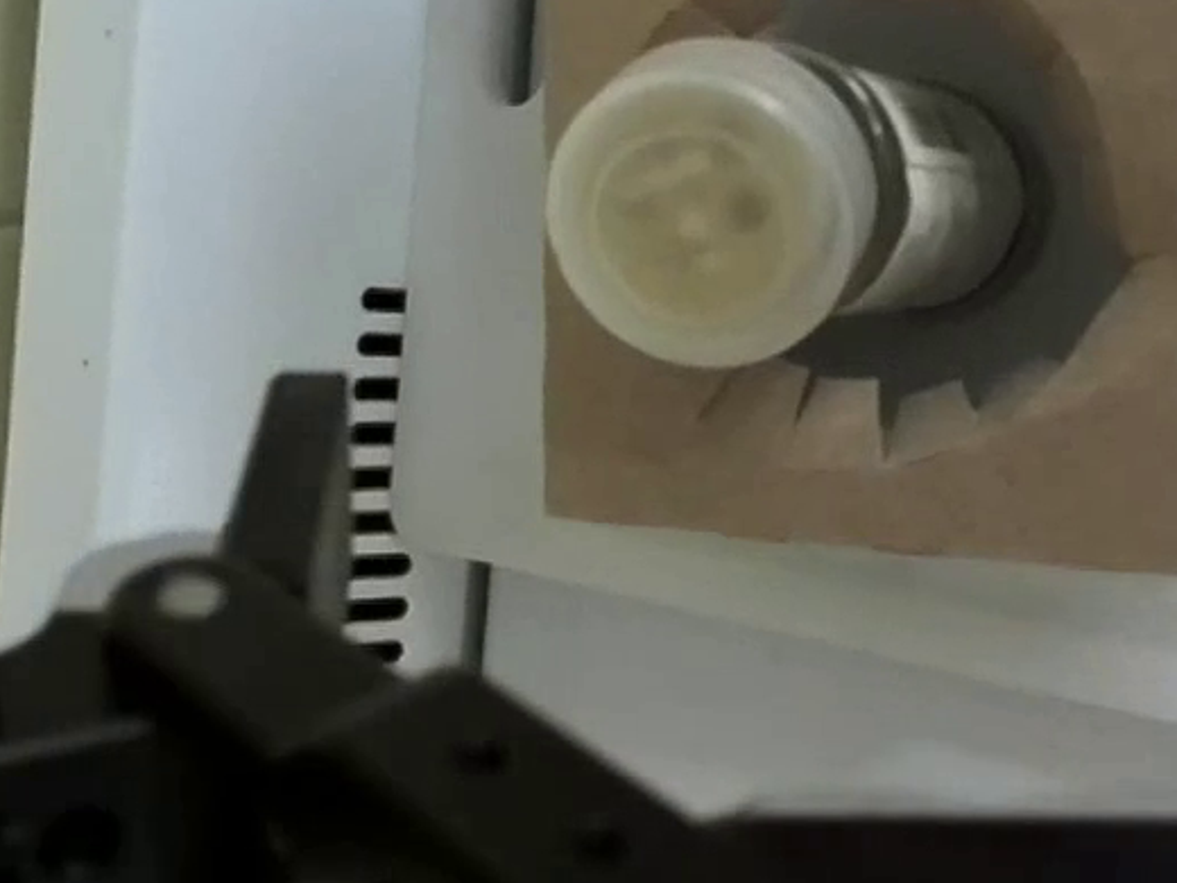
<question>Determine the physical width of the lid. Roughly is fine. Don't use digits.</question>
<answer>five centimetres</answer>
